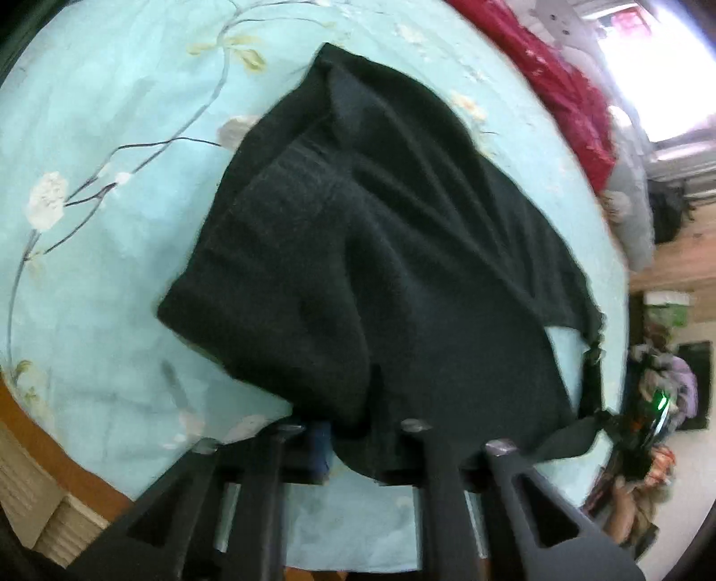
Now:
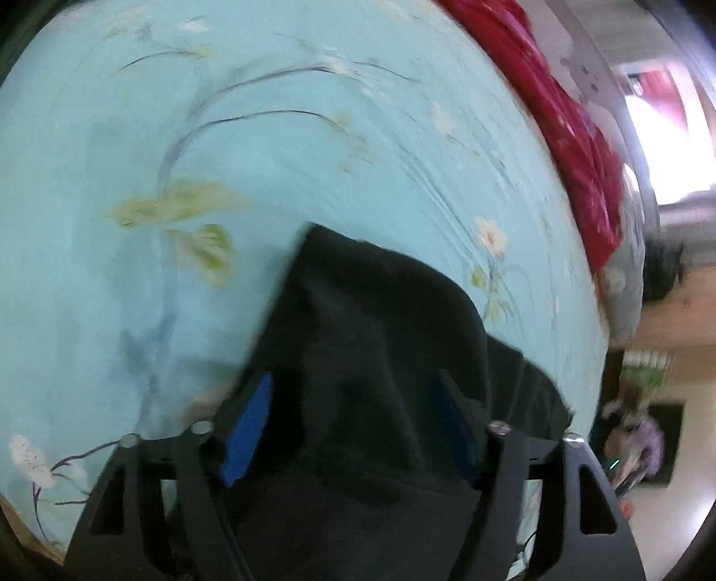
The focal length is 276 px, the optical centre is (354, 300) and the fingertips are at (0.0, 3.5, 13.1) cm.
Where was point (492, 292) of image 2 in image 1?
[479, 140]
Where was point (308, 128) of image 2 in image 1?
[307, 26]
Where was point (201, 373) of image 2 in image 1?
[240, 106]
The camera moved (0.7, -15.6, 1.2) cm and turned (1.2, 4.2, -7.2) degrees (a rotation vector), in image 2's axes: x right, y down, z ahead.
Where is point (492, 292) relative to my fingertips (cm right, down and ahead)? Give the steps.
Match in image 1: (479, 140)
Lens distortion: too large to triangulate
Depth ≈ 25.3 cm
Right of the camera ≈ 13.9 cm
Down from the camera ≈ -0.8 cm
Offset = (right, down, depth) - fingertips = (13.9, -0.8, 25.3) - (0.0, 3.5, 13.1) = (13.9, -4.3, 12.2) cm
Between the fingers? no
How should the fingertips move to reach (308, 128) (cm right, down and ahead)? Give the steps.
Match in image 1: (307, 26)
Lens distortion: too large to triangulate
Depth ≈ 14.9 cm
Right of the camera ≈ -2.9 cm
Down from the camera ≈ -11.0 cm
Offset = (right, down, depth) - fingertips = (-2.9, -11.0, 14.9) - (0.0, 3.5, 13.1) = (-2.9, -14.5, 1.8) cm
Between the fingers? no
